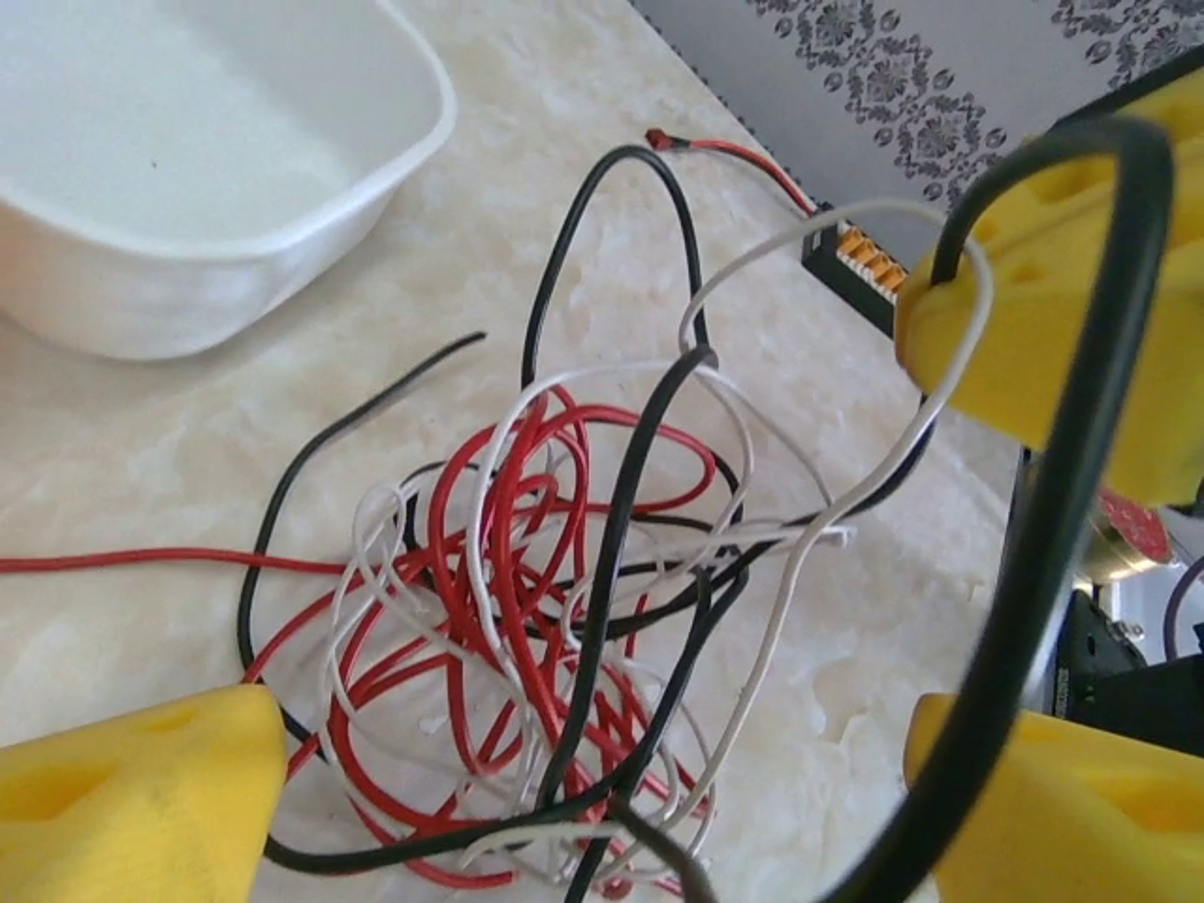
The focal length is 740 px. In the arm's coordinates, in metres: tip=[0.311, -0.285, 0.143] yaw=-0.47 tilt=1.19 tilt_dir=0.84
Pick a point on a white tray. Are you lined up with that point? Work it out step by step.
White tray: pixel (202, 151)
Going straight down, the gripper lands at: (316, 859)
Offset right in the picture ≈ -0.094 m
Offset up in the picture ≈ 0.215 m
Picture right, in the arm's axes = (cos(yaw), sin(yaw)) = (cos(-0.47), sin(-0.47)) = (0.892, -0.453)
Picture up, in the arm's axes = (-sin(yaw), cos(yaw)) = (0.453, 0.892)
Move = offset right × picture right + offset up × picture up = -0.094 × (0.892, -0.453) + 0.215 × (0.453, 0.892) = (0.014, 0.234) m
New position = tip + move = (0.311, -0.285) + (0.014, 0.234) = (0.325, -0.051) m
Distance to move = √(0.014² + 0.234²) = 0.234 m
Lined up (within 0.02 m)? 0.234 ≥ 0.02, so no
